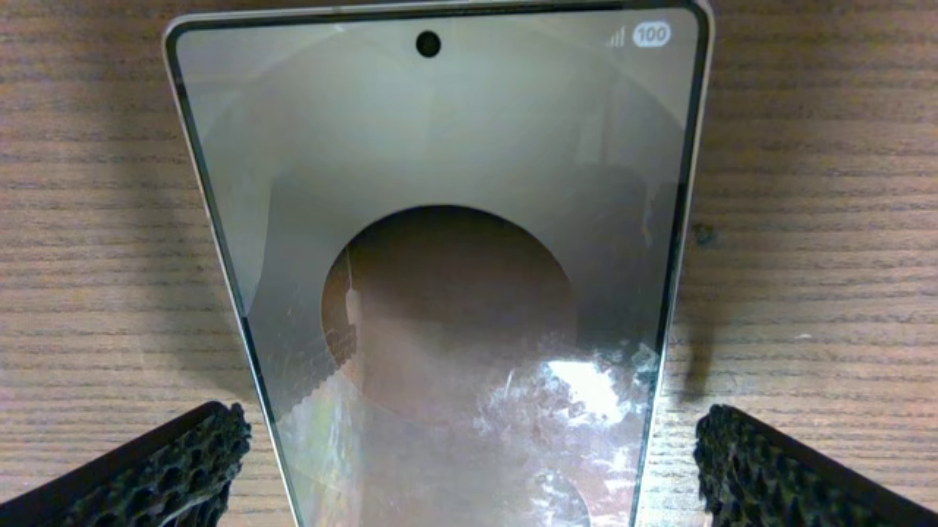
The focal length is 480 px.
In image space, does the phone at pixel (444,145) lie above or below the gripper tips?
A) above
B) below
A
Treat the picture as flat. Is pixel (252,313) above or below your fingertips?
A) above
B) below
A
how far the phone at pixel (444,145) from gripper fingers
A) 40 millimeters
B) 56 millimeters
B
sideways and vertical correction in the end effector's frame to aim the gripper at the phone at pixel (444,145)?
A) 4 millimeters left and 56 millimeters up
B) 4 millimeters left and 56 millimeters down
A
